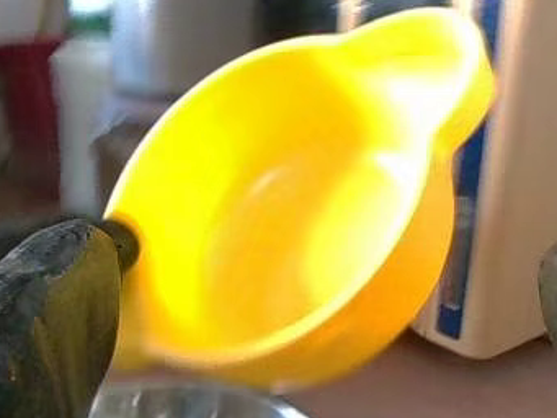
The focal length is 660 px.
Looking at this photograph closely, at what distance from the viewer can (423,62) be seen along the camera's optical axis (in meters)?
0.214

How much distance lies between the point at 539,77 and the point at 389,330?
22.9 cm

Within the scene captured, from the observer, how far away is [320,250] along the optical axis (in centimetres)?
22.8

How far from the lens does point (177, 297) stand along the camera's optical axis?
0.737 feet

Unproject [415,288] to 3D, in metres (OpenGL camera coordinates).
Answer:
(0.038, -0.022, -0.177)

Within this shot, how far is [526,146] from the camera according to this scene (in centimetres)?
36.0

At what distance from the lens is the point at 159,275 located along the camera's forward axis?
0.738 ft

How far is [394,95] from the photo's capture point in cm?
22.2

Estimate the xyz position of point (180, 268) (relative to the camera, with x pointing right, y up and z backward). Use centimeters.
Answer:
(-3.5, -2.1, -23.3)

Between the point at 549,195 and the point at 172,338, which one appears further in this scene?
the point at 549,195

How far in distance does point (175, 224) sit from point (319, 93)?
0.232ft

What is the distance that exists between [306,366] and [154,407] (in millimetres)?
185

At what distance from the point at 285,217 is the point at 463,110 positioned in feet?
0.268

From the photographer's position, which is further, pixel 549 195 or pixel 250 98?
pixel 549 195

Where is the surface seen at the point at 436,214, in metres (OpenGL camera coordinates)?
(0.044, -0.002, -0.179)

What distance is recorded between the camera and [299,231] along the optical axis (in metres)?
0.237

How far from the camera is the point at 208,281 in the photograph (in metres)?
0.236

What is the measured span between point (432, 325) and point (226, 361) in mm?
259

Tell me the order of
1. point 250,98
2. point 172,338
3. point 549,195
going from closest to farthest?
point 172,338 < point 250,98 < point 549,195

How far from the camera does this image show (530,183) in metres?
0.371

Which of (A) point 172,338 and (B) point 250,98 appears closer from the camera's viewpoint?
(A) point 172,338

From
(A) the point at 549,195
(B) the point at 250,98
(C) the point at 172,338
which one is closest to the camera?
(C) the point at 172,338

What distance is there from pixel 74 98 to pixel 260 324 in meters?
0.453
